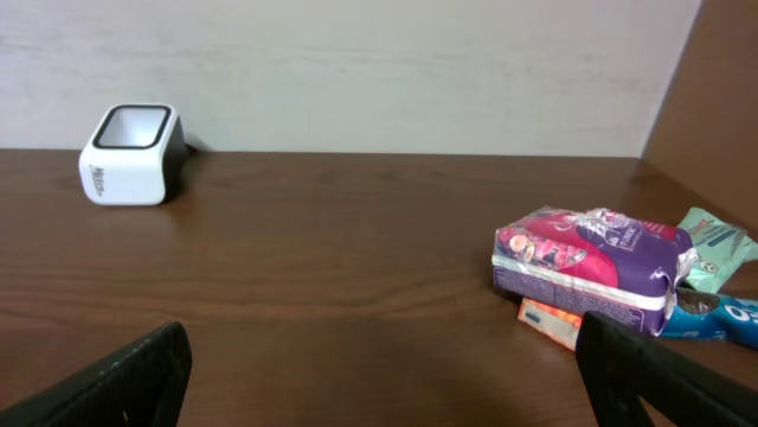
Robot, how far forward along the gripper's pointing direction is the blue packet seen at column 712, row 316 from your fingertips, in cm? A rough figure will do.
The blue packet seen at column 712, row 316: 17 centimetres.
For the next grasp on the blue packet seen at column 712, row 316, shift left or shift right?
Right!
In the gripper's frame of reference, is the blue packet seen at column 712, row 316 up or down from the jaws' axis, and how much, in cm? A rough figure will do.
Move 13 centimetres down.
